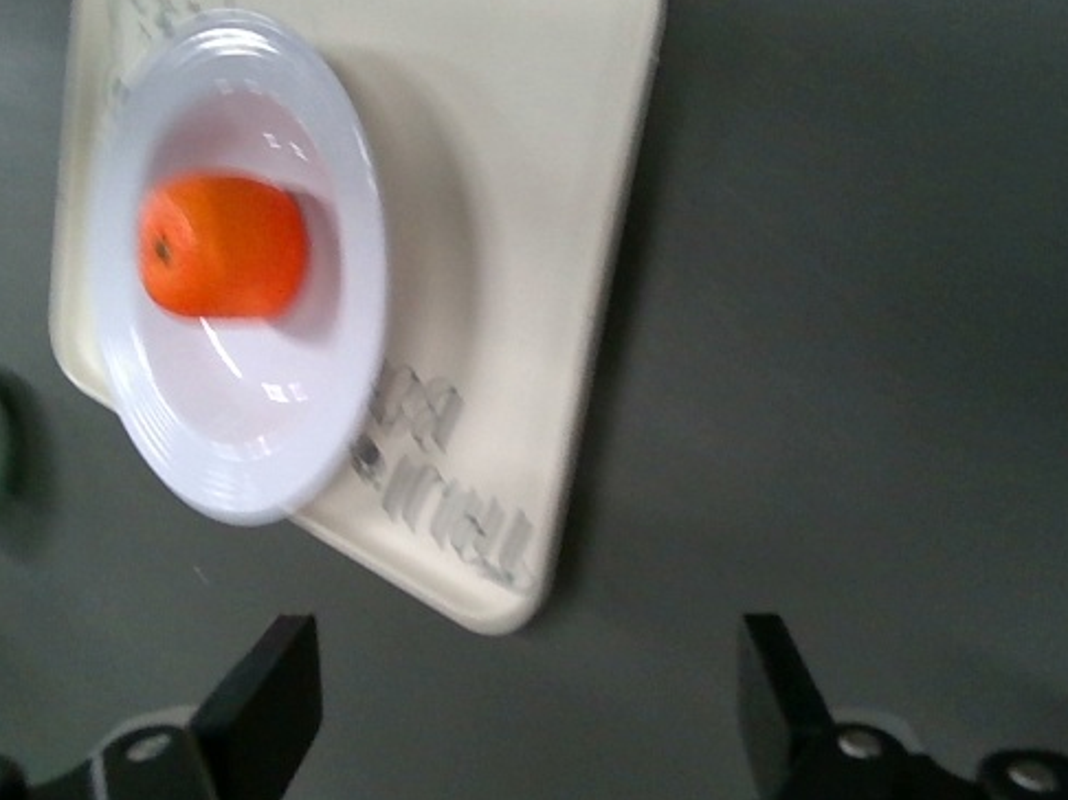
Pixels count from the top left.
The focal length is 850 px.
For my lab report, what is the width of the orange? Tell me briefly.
The estimated width of the orange is 2.7 in.

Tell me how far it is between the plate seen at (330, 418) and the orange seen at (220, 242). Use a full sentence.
The distance of the plate from the orange is about 3.4 in.

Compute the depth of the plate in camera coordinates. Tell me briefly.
The depth at the plate is 14.1 in.

